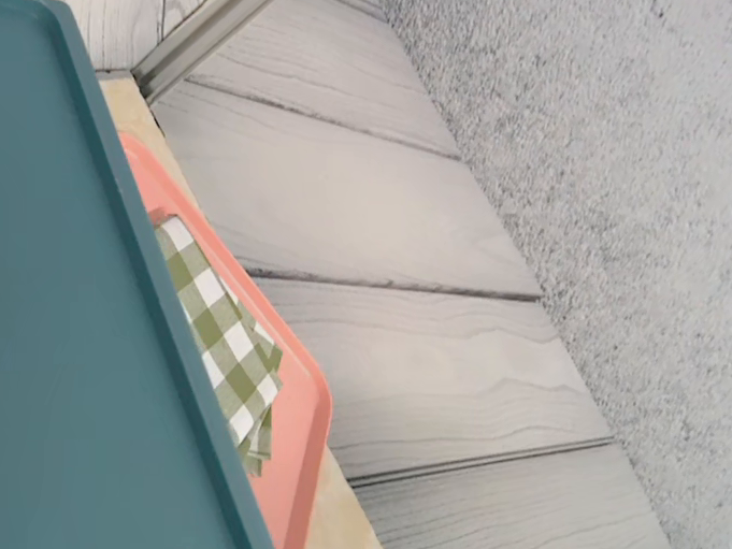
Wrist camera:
depth of the point at 244,19 relative to the point at 49,233, how much more
Reply in plain English.
Answer: The point at 244,19 is farther from the camera than the point at 49,233 by 45.1 cm.
What's the distance to the point at 320,373 from the camera position? Reply in plain English.
Answer: The z-distance from the camera to the point at 320,373 is 65.2 cm.
From where this photo was taken, how far away is the point at 180,105? Reply in plain English.
Answer: By my estimate, the point at 180,105 is 65.7 cm from the camera.
